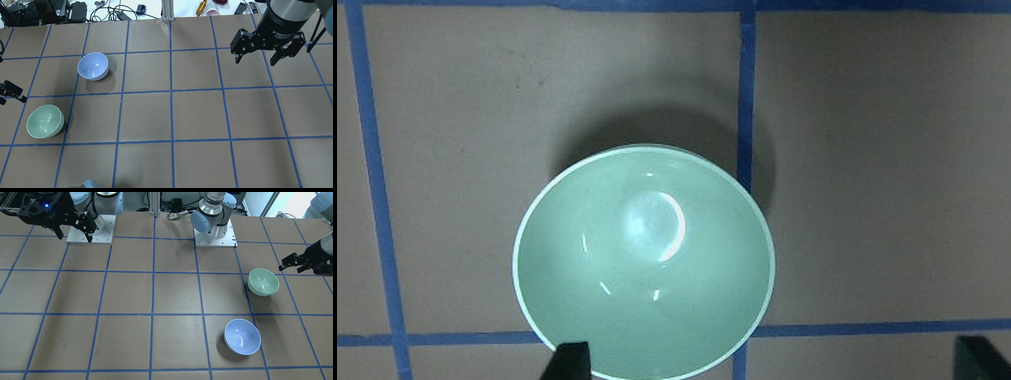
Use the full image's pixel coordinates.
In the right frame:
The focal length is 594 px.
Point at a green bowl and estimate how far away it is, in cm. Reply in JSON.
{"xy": [643, 266], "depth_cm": 38.3}
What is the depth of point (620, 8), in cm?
34.7
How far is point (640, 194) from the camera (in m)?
0.371
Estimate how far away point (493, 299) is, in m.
0.389
